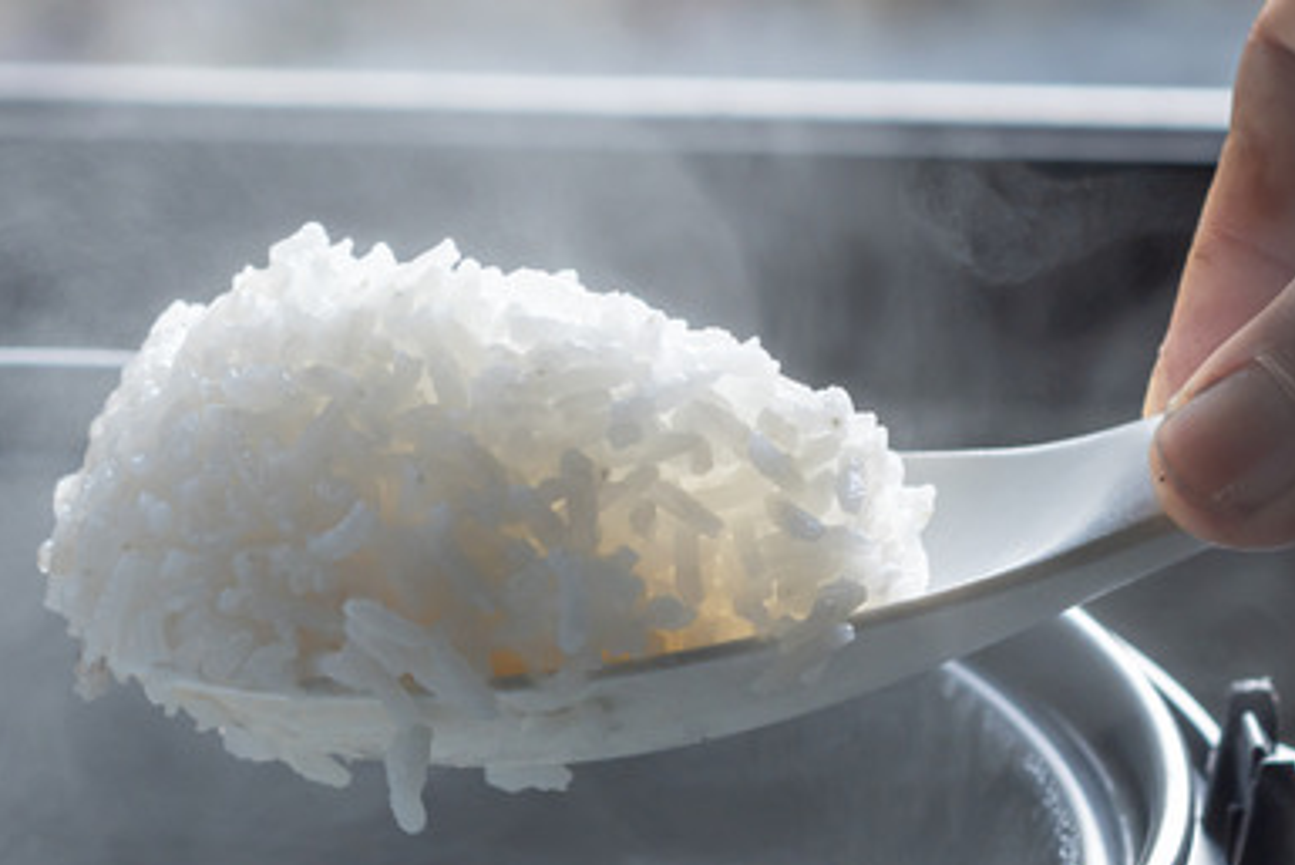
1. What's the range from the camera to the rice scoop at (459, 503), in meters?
0.38 meters or so.
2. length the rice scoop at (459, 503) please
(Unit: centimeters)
It's about 10 centimeters long.
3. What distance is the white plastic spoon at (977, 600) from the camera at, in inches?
It's roughly 16 inches from the lens.
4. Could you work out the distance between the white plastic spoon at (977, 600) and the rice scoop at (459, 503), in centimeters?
Roughly 6 centimeters in a straight line.
